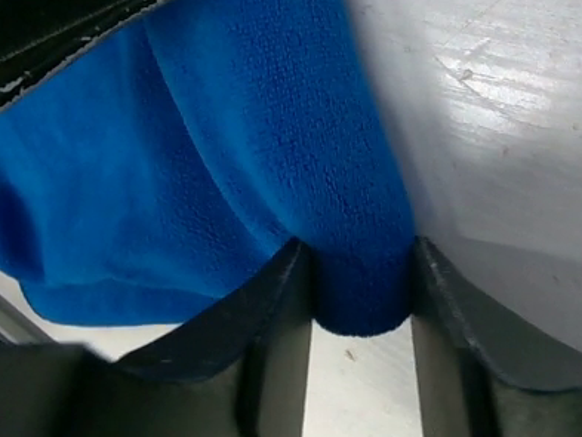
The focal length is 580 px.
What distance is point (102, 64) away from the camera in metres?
0.18

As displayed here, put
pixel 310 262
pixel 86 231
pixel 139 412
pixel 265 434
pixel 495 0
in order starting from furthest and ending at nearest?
pixel 86 231
pixel 310 262
pixel 495 0
pixel 265 434
pixel 139 412

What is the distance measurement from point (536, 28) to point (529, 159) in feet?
0.09

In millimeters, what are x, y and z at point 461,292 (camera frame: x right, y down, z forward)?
(30, 13, 100)

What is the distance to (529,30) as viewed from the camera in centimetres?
11.0

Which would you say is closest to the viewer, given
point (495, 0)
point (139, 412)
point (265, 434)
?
point (139, 412)

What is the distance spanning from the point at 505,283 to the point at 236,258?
0.244 ft

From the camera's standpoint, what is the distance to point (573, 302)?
0.413ft

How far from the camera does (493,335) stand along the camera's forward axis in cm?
8.2

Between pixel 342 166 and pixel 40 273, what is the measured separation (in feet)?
0.57

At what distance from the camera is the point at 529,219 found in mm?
126

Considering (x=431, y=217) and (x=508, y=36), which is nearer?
(x=508, y=36)

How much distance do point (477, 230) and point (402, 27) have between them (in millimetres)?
51

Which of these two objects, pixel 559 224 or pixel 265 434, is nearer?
pixel 265 434

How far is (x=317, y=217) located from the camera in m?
0.14

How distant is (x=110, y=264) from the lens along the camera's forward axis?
0.21 meters

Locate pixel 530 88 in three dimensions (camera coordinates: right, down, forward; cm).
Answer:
(5.0, -2.7, 11.4)

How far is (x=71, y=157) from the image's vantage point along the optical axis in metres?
0.22

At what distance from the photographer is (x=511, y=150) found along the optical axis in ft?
0.40

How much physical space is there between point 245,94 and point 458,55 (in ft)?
0.16

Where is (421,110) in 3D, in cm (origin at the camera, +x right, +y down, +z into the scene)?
(3.1, -2.6, 13.5)

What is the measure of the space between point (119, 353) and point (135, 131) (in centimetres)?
16.0

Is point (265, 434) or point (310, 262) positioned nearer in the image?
point (265, 434)
